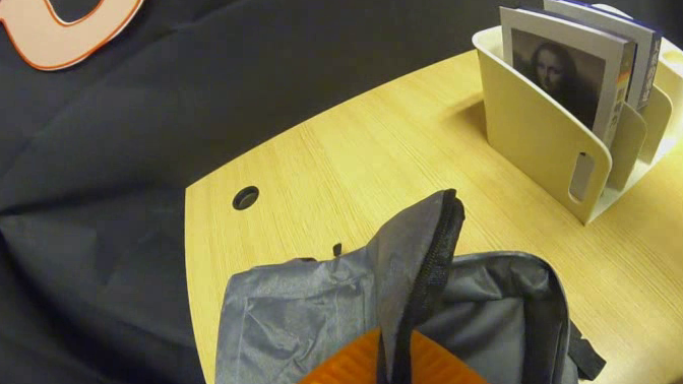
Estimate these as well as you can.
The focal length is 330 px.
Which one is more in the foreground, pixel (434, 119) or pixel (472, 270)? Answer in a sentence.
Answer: Pixel (472, 270) is closest.
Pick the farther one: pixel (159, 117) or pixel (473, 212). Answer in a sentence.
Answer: Pixel (159, 117), it's more distant.
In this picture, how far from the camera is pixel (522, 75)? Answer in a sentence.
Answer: It's roughly 30.9 cm from the lens.
